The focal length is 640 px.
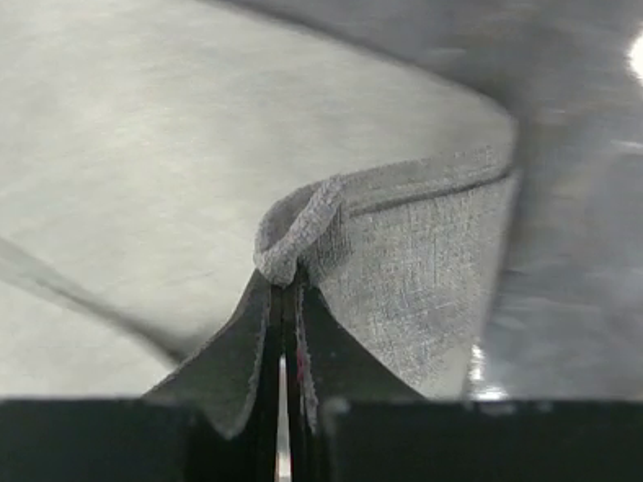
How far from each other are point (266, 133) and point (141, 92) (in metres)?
0.06

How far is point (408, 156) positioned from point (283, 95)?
54mm

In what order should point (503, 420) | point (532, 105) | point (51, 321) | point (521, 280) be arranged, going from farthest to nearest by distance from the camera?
1. point (51, 321)
2. point (521, 280)
3. point (532, 105)
4. point (503, 420)

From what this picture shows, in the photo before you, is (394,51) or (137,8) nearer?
(394,51)

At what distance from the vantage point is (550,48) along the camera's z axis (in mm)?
204

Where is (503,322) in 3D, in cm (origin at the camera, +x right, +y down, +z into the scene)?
(6.7, 3.0, 24.0)

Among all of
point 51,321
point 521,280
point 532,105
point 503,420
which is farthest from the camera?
point 51,321

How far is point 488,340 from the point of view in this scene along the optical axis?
245 millimetres

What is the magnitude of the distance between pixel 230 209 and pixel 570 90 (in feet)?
0.45

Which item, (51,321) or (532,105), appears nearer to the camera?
(532,105)

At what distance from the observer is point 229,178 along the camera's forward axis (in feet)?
0.86

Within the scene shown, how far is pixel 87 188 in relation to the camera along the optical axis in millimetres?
290

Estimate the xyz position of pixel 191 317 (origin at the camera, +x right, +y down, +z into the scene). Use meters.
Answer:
(-0.059, 0.035, 0.292)

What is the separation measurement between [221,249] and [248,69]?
3.07 inches

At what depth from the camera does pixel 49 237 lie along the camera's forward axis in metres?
0.31

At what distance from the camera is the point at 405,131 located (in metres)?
0.23

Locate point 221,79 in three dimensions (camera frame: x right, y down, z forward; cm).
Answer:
(-4.0, -6.4, 24.9)

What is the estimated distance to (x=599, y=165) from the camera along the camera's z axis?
0.691 ft

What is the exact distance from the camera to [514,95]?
8.39 inches

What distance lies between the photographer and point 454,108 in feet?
0.72

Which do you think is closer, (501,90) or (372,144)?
(501,90)

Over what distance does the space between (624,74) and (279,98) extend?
0.12m

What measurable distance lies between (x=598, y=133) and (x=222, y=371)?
0.17 meters
